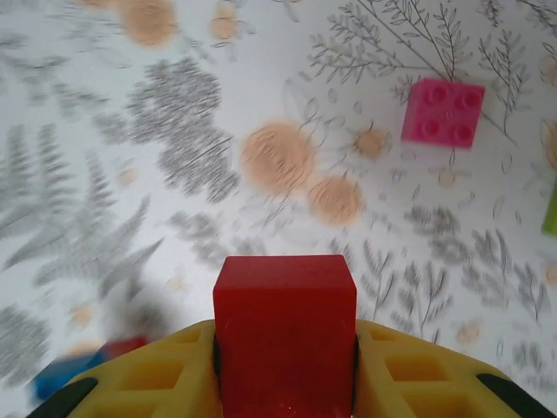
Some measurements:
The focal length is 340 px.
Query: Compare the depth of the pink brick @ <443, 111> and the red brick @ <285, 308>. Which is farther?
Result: The pink brick
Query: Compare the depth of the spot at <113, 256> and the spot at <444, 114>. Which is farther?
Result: The spot at <113, 256>
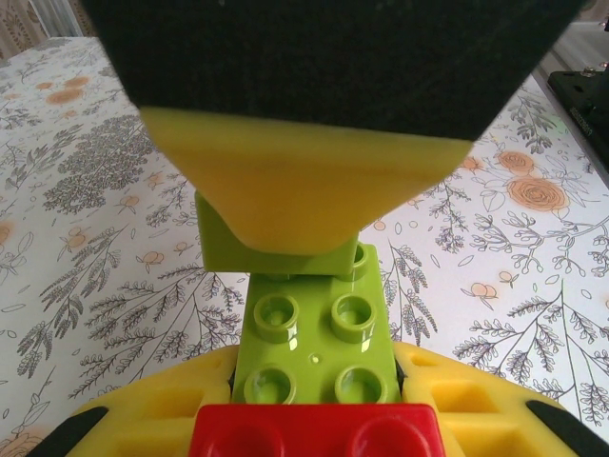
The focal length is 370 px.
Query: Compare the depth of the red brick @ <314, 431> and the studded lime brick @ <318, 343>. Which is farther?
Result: The studded lime brick
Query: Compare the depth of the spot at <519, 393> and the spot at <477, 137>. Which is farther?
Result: The spot at <519, 393>
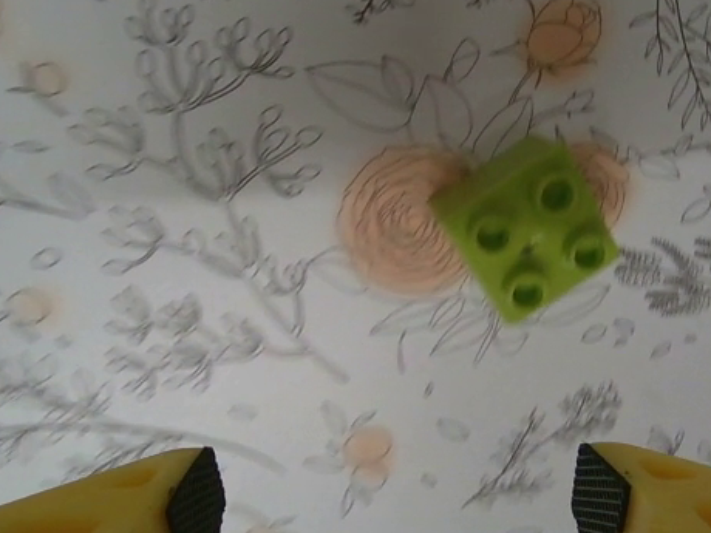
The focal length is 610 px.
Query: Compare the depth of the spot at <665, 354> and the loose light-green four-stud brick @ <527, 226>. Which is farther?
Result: The spot at <665, 354>
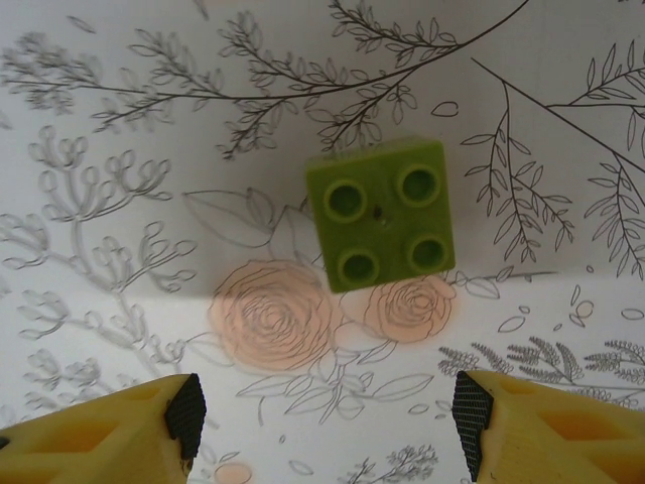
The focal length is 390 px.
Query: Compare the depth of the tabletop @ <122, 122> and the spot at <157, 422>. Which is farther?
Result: The tabletop @ <122, 122>
